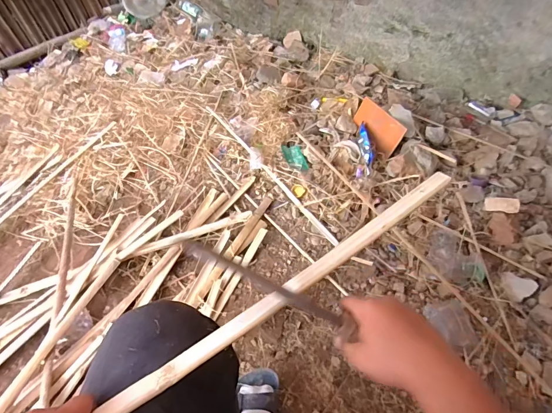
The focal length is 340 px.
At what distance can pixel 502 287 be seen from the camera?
825 mm

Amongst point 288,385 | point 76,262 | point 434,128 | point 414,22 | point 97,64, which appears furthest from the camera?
point 97,64

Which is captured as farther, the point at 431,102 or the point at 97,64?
the point at 97,64

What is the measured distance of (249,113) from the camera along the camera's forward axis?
1205 mm

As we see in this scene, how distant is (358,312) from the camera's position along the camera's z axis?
0.376 metres

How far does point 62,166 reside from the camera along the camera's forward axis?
3.724 ft

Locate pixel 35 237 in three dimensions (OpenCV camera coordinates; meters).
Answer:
(-0.736, 0.094, 1.038)

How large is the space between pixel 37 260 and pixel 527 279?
131.0 cm

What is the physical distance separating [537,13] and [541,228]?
2.148 ft

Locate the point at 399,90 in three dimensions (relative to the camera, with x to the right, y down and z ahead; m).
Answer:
(0.473, -0.446, 1.298)

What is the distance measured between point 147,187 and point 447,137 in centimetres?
99.3

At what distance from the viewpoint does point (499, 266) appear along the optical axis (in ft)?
2.763

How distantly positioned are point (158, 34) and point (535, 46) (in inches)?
61.19

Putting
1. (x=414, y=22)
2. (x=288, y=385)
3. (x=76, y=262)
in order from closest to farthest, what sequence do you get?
1. (x=288, y=385)
2. (x=76, y=262)
3. (x=414, y=22)

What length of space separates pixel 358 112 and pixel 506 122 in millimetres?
514

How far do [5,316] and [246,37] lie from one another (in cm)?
139.6

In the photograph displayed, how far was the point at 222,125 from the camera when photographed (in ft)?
3.868

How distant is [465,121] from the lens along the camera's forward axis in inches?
46.49

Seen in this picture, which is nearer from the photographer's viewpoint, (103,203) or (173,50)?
(103,203)

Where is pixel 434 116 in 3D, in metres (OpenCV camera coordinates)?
(0.560, -0.318, 1.196)

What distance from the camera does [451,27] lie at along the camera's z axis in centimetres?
115.7

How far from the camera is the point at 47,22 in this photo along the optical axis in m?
1.668

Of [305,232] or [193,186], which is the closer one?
[305,232]
